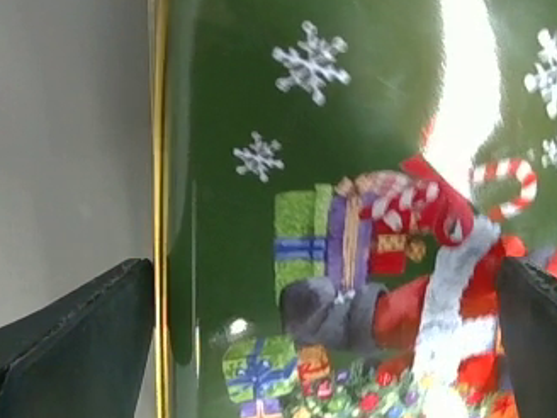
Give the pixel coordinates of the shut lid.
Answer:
[447,259]

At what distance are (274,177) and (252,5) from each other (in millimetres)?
30

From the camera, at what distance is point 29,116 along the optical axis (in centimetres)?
16.7

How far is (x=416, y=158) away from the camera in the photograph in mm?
125

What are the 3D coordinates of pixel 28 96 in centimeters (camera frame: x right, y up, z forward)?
(-6.1, 2.8, 16.5)

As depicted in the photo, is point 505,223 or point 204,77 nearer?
point 204,77

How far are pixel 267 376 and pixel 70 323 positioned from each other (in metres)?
0.046

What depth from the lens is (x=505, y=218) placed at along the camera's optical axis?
0.136m

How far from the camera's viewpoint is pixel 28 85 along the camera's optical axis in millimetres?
163

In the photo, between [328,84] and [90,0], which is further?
[90,0]

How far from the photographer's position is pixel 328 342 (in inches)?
5.42

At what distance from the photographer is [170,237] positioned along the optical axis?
12.4cm

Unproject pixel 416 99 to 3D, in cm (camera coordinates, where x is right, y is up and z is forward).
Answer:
(2.5, 2.0, 12.0)

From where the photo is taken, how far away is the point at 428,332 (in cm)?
14.3

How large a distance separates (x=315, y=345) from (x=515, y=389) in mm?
42

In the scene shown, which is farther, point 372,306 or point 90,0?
point 90,0

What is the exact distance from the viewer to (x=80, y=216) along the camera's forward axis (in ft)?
0.590

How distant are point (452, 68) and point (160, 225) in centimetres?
6.2
